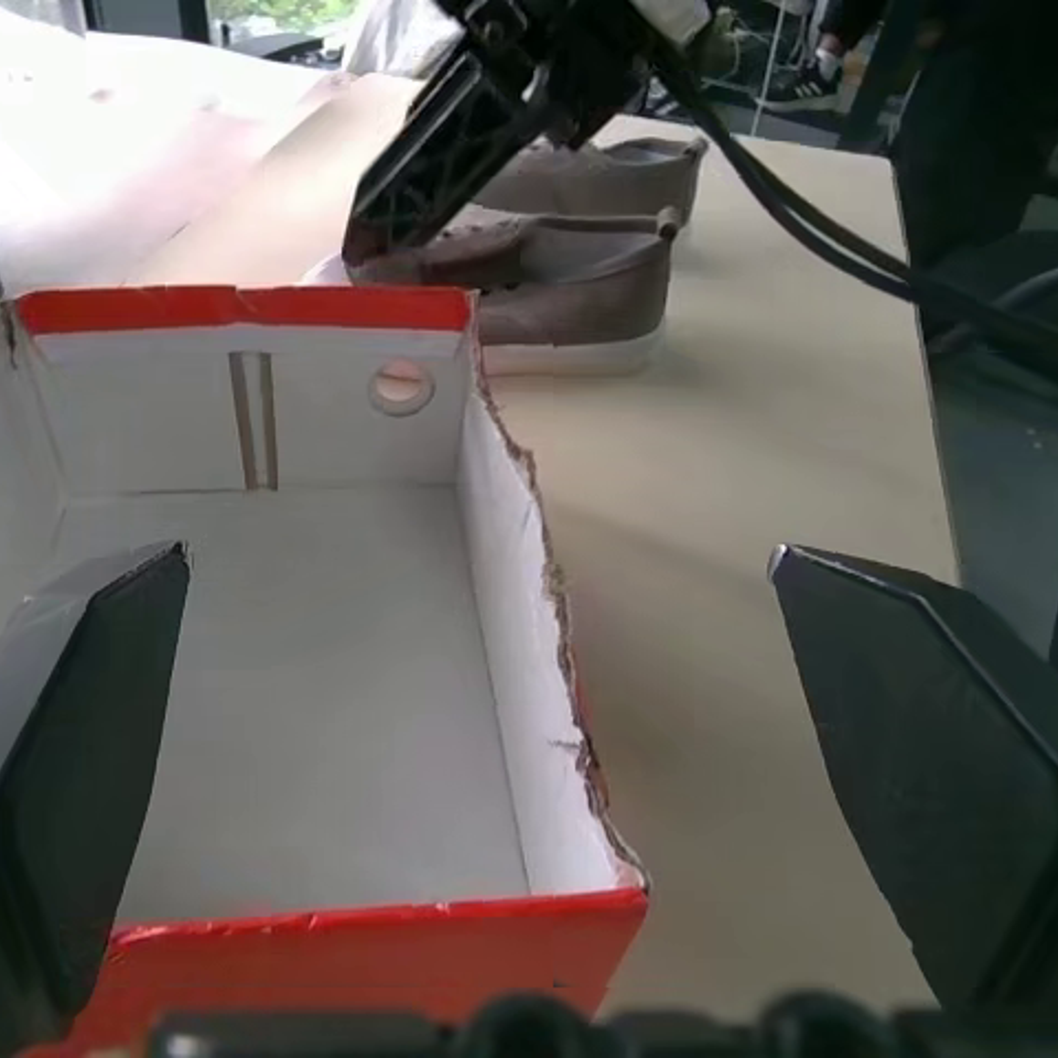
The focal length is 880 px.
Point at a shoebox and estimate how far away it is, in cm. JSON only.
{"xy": [247, 419], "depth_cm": 29.7}
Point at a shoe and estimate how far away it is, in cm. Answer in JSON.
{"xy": [571, 287], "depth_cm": 36.9}
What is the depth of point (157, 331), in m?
0.273
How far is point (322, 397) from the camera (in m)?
0.294
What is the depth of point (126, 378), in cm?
28.1
